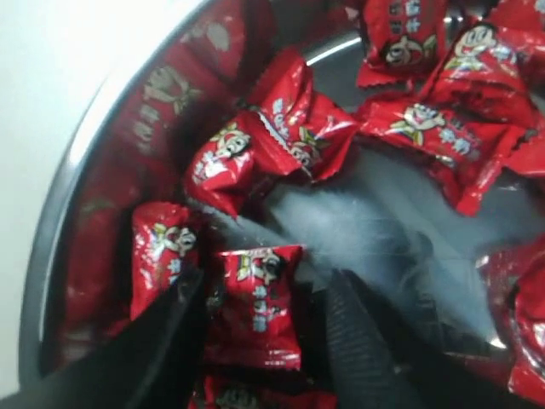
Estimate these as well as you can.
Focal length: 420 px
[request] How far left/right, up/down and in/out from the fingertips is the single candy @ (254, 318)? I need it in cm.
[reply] left: 0.4 cm / down: 0.5 cm / back: 0.2 cm
